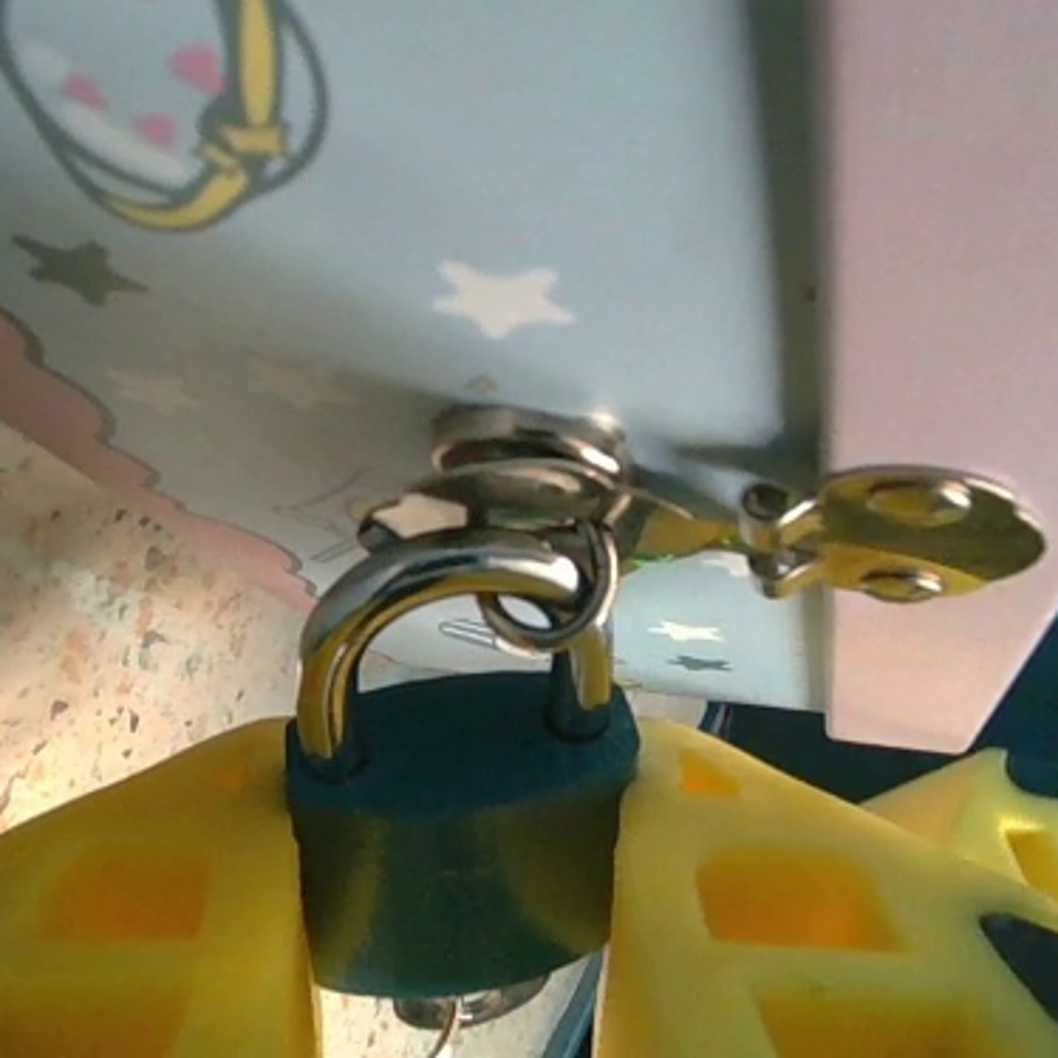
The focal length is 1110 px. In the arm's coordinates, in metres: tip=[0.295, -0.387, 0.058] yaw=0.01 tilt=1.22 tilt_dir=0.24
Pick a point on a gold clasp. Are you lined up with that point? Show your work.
Gold clasp: pixel (898, 527)
Spot straight below the gripper: (38, 685)
Offset right in the image ≈ -0.010 m, after correcting for the viewing angle (in raw pixels, the point is right of the landing spot)
Offset up in the image ≈ 0.032 m
Image right, in the arm's axes = (cos(yaw), sin(yaw)) = (cos(0.01), sin(0.01)) = (1.000, 0.010)
Image up, in the arm's axes = (-sin(yaw), cos(yaw)) = (-0.010, 1.000)
Move = offset right · image right + offset up · image up = -0.010 · (1.000, 0.010) + 0.032 · (-0.010, 1.000) = (-0.010, 0.032) m
Target = tip + move = (0.295, -0.387) + (-0.010, 0.032) = (0.285, -0.355) m
Length of the move = √((-0.010)² + 0.032²) = 0.034 m
Lined up (within 0.02 m)? 0.034 ≥ 0.02, so no
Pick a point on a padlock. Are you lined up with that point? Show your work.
Padlock: pixel (459, 835)
Spot straight below the gripper: (38, 685)
Offset right in the image ≈ -0.018 m, after correcting for the viewing angle (in raw pixels, the point is right of the landing spot)
Offset up in the image ≈ 0.009 m, after correcting for the viewing angle (in raw pixels, the point is below the landing spot)
Image right, in the arm's axes = (cos(yaw), sin(yaw)) = (cos(0.01), sin(0.01)) = (1.000, 0.010)
Image up, in the arm's axes = (-sin(yaw), cos(yaw)) = (-0.010, 1.000)
Move = offset right · image right + offset up · image up = -0.018 · (1.000, 0.010) + 0.009 · (-0.010, 1.000) = (-0.018, 0.009) m
Target = tip + move = (0.295, -0.387) + (-0.018, 0.009) = (0.277, -0.378) m
Length of the move = √((-0.018)² + 0.009²) = 0.02012 m
Lined up (within 0.02 m)? 0.02012 ≥ 0.02, so no
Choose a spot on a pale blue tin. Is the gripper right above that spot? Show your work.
Pale blue tin: pixel (247, 46)
Spot straight below the gripper: (38, 685)
Offset right in the image ≈ -0.037 m, after correcting for the viewing angle (in raw pixels, the point is right of the landing spot)
Offset up in the image ≈ 0.058 m
Image right, in the arm's axes = (cos(yaw), sin(yaw)) = (cos(0.01), sin(0.01)) = (1.000, 0.010)
Image up, in the arm's axes = (-sin(yaw), cos(yaw)) = (-0.010, 1.000)
Move = offset right · image right + offset up · image up = -0.037 · (1.000, 0.010) + 0.058 · (-0.010, 1.000) = (-0.038, 0.058) m
Target = tip + move = (0.295, -0.387) + (-0.038, 0.058) = (0.257, -0.329) m
Length of the move = √((-0.038)² + 0.058²) = 0.069 m
Lined up (within 0.02 m)? 0.069 ≥ 0.02, so no
